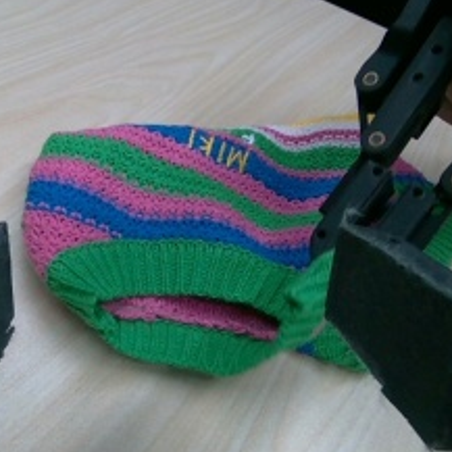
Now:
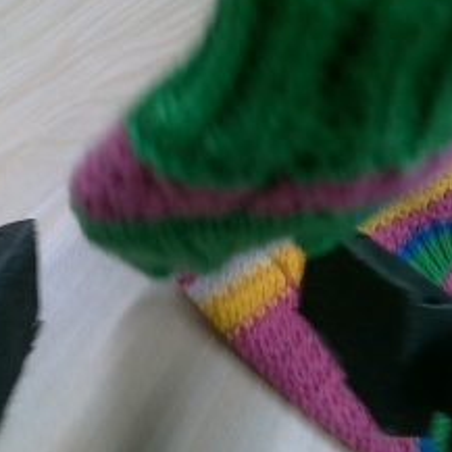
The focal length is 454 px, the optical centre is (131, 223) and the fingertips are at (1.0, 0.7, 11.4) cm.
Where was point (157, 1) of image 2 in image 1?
[191, 14]
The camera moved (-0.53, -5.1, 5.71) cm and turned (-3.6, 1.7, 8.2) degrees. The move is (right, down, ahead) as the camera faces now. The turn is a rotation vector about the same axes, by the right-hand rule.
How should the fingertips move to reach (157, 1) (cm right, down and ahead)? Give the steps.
Match in image 1: (191, 14)
Lens distortion: small
With the camera's turn undone = (191, 14) rotated by (3.6, -1.7, -8.2) degrees = (146, -27)
Disparity in y = -27 - 1 = -28 px
Pixels from centre = -27 - 223 = -250 px
Depth = (focal length * move down - pixels from centre * move ahead) / disparity = (454 * (-5.1) - (-250) * 5.71) / (-28) = (-2315.4 - (-1427.5)) / (-28) = -887.9 / (-28) = 31.7 cm
Right of the camera ~ 1.8 cm
Down from the camera ~ -15.7 cm
From the fingertips = (right, down, depth) - fingertips = (1.8, -15.7, 31.7) - (1.0, 0.7, 11.4) = (0.8, -16.4, 20.3) cm
Would closing now pinch that exact spot? no
